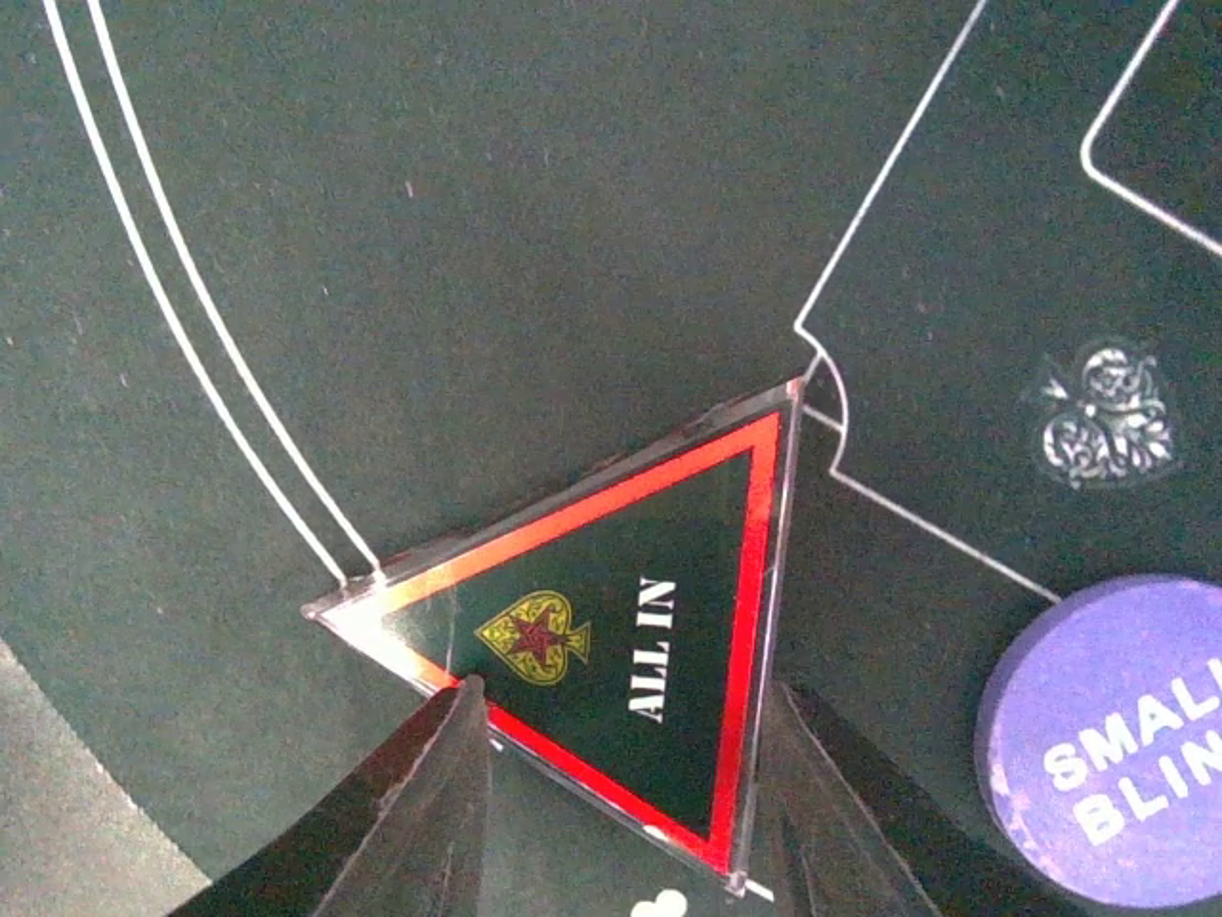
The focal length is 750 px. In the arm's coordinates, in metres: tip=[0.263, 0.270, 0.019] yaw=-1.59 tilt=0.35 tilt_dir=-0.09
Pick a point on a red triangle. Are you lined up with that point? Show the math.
Red triangle: pixel (611, 650)
Going straight down, the gripper lands at: (625, 721)
Error right in the image: about -0.002 m
Error up in the image: about 0.010 m
Image right, in the arm's axes = (cos(yaw), sin(yaw)) = (cos(-1.59), sin(-1.59)) = (-0.019, -1.000)
Image up, in the arm's axes = (-sin(yaw), cos(yaw)) = (1.000, -0.019)
Move = error right * image right + error up * image up = -0.002 * (-0.019, -1.000) + 0.010 * (1.000, -0.019) = (0.010, 0.002) m
Goal = tip + move = (0.263, 0.270) + (0.010, 0.002) = (0.273, 0.272) m
Length of the move = sqrt(0.010^2 + 0.002^2) = 0.010 m
Lined up (within 0.02 m)? 0.010 < 0.02, so yes
